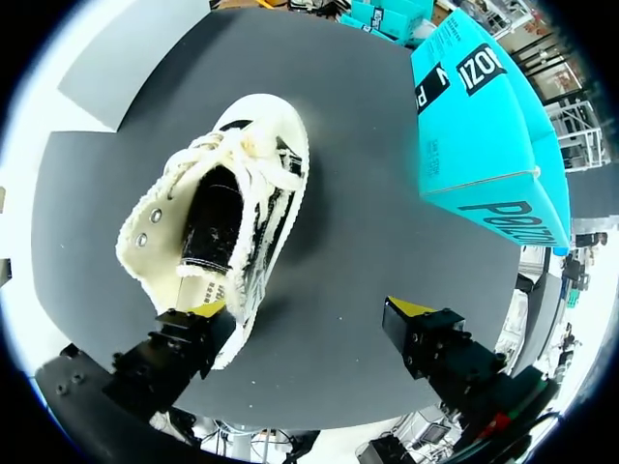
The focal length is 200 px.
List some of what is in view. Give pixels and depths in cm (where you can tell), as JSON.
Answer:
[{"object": "sneaker", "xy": [218, 222], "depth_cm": 11.8}, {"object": "shoebox", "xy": [484, 116]}]

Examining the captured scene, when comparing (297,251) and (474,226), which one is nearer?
(297,251)

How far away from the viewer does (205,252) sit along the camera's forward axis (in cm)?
11.1

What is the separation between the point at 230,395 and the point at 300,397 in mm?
92

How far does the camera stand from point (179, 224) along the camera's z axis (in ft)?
0.408

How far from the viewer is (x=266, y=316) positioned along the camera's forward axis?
0.194 meters

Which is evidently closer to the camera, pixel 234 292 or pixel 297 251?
pixel 234 292

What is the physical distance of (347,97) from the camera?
8.30 inches

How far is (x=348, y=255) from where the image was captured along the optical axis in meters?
0.210

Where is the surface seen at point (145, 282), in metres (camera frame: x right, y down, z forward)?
(-0.112, 0.035, 0.100)

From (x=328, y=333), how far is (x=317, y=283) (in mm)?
62

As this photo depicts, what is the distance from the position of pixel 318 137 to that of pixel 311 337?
0.717 ft

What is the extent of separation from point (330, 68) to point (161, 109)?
22.7 centimetres

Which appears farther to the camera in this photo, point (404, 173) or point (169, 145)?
point (404, 173)

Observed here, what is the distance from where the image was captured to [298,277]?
20.1cm

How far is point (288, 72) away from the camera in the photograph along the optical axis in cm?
19.8

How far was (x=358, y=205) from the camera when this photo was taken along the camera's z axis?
0.212 metres

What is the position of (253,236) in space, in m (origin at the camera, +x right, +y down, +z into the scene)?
(-0.031, 0.003, 0.108)
